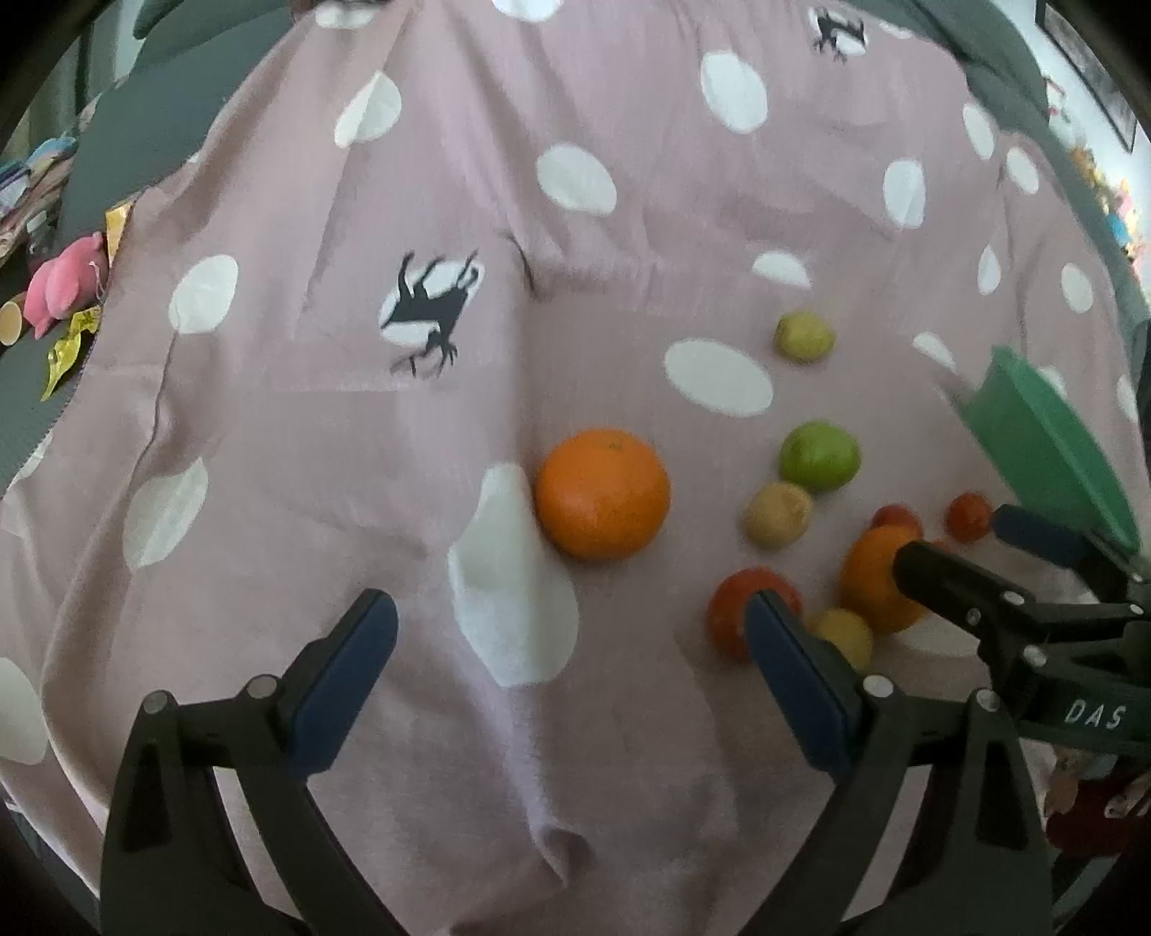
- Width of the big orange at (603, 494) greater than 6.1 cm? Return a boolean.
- false
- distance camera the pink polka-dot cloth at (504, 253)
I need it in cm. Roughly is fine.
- It's 24 cm away.
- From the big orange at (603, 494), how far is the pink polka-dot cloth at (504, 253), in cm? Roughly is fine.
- Looks like 18 cm.
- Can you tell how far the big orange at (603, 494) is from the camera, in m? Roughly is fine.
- 0.13 m from the camera.
